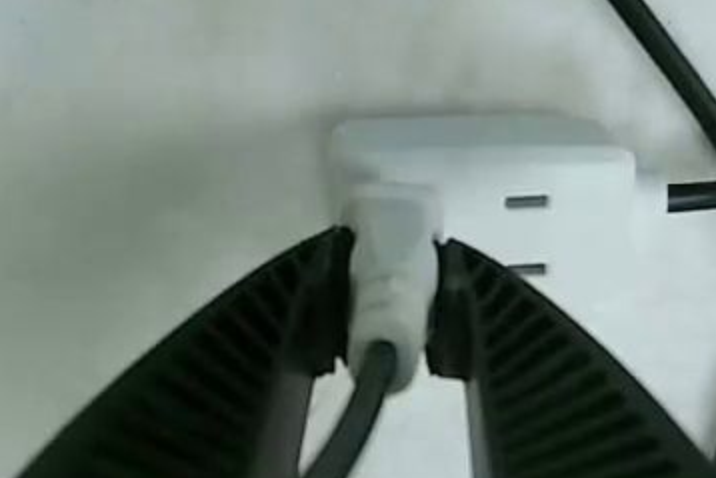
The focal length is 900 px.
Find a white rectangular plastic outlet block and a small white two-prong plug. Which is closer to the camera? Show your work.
White rectangular plastic outlet block: pixel (483, 159), depth ≈ 14.7 cm
Small white two-prong plug: pixel (387, 309), depth ≈ 12.1 cm
Depths: 12.1 < 14.7
Answer: small white two-prong plug
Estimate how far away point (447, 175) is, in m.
0.147
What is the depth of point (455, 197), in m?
0.148
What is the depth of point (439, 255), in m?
0.134
